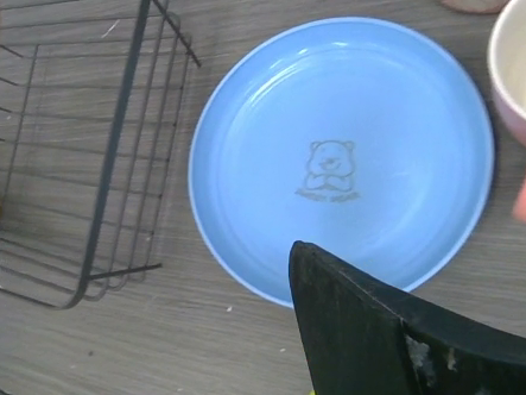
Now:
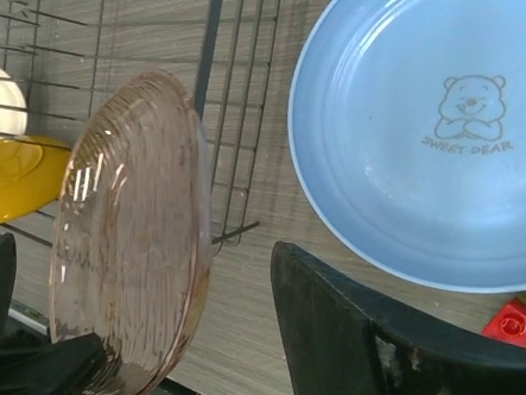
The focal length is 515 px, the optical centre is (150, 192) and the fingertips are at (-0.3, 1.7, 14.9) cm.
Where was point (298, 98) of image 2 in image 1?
[197, 152]
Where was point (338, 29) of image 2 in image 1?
[233, 96]
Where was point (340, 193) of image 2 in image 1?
[230, 234]
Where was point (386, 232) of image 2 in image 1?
[267, 267]
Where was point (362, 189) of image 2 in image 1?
[249, 231]
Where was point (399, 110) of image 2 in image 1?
[277, 165]
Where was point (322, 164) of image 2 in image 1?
[216, 209]
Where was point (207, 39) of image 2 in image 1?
[120, 100]
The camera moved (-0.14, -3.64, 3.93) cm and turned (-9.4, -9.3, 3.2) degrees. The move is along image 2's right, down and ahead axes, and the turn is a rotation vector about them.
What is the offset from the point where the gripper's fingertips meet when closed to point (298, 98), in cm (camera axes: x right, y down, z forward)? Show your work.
In image 1: (197, 152)
Lens distortion: small
With the camera's turn undone = (197, 152) rotated by (9.4, 9.3, -3.2) degrees = (281, 57)
Shift in y = 57 - 98 = -41 px
Pixels from centre = 57 - 192 = -135 px
Depth = (focal length × move down - pixels from centre × move ahead) / shift = (515 × (-3.64) - (-135) × 3.93) / (-41) = (-1874.6 - (-530.55)) / (-41) = -1344.05 / (-41) = 32.8 cm
Right of the camera = (x - centre x) × depth / focal length = (298 - 150) × 32.8 / 515 = 9.4 cm
Down from the camera = (y - centre y) × depth / focal length = (98 - 192) × 32.8 / 515 = -6.0 cm
From the fingertips = (right, down, depth) - fingertips = (9.4, -6.0, 32.8) - (-0.3, 1.7, 14.9) = (9.7, -7.7, 17.9) cm
Between the fingers? no
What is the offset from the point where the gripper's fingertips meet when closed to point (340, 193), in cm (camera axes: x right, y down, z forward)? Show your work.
In image 1: (230, 234)
Lens distortion: small
With the camera's turn undone = (230, 234) rotated by (9.4, 9.3, -3.2) degrees = (319, 142)
Shift in y = 142 - 193 = -51 px
Pixels from centre = 142 - 192 = -50 px
Depth = (focal length × move down - pixels from centre × move ahead) / shift = (515 × (-3.64) - (-50) × 3.93) / (-51) = (-1874.6 - (-196.5)) / (-51) = -1678.1 / (-51) = 32.9 cm
Right of the camera = (x - centre x) × depth / focal length = (340 - 150) × 32.9 / 515 = 12.1 cm
Down from the camera = (y - centre y) × depth / focal length = (193 - 192) × 32.9 / 515 = 0.1 cm
From the fingertips = (right, down, depth) - fingertips = (12.1, 0.1, 32.9) - (-0.3, 1.7, 14.9) = (12.4, -1.6, 18.0) cm
Between the fingers? no
